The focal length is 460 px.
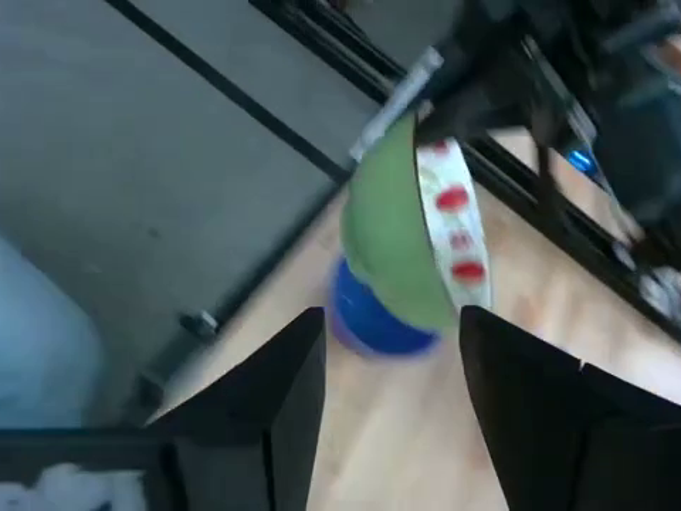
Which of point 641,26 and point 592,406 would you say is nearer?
point 592,406

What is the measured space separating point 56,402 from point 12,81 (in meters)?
1.25

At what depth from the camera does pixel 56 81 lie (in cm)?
142.0

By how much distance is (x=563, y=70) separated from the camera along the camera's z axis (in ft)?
0.63

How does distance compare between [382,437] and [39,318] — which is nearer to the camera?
[382,437]

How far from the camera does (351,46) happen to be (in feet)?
2.03

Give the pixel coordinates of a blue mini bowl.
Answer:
[369,320]

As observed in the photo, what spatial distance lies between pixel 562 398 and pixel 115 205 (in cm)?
140.5

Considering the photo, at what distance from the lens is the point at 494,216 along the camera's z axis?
0.59m

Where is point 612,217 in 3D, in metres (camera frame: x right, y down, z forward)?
(0.408, -0.057, 0.671)

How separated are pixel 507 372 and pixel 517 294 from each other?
1.631 ft

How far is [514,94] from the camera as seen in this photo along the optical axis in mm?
199

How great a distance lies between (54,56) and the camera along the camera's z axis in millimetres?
1463

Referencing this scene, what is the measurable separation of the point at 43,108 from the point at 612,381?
1.64 metres

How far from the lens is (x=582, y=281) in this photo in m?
0.59

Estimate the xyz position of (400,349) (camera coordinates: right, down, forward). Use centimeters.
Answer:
(5.4, 8.4, 40.8)

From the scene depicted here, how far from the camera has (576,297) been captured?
0.58 meters

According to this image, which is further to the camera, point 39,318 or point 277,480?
point 39,318
